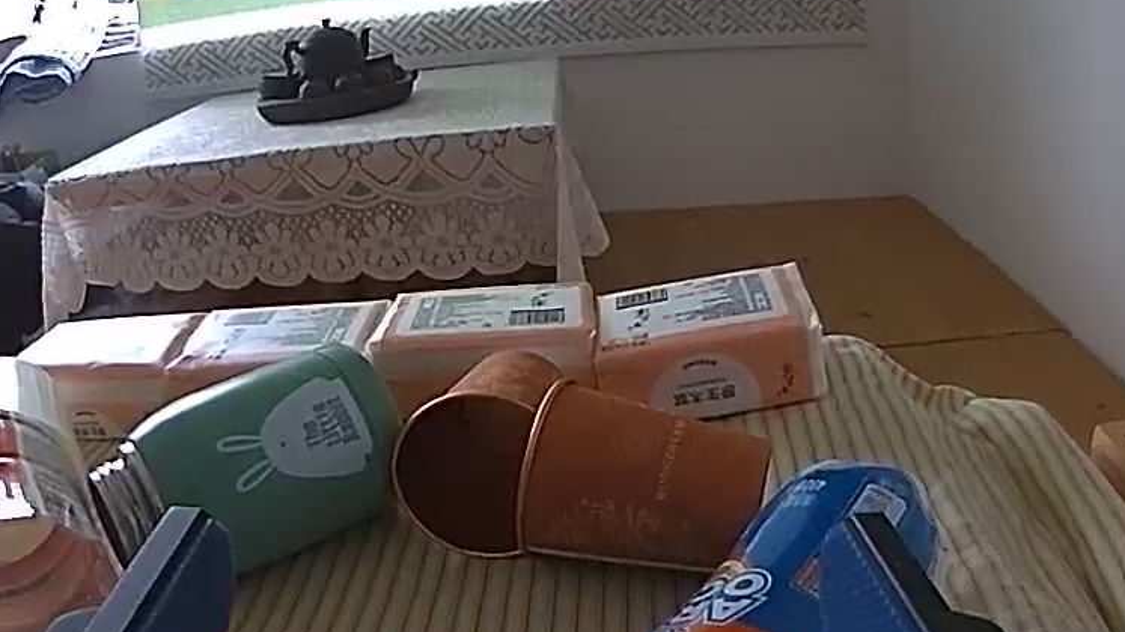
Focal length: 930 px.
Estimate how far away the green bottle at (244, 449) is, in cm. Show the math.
Real span ≈ 7.2 cm
Endpoints: (217, 386), (288, 553)
Span in the image = sqrt((288 - 217)^2 + (553 - 386)^2) = 181 px
Depth = focal length * real span / span in the image = 930 * 7.2 / 181 = 37.0 cm
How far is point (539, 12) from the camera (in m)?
1.721
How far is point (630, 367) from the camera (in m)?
0.440
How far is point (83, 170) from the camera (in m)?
1.174
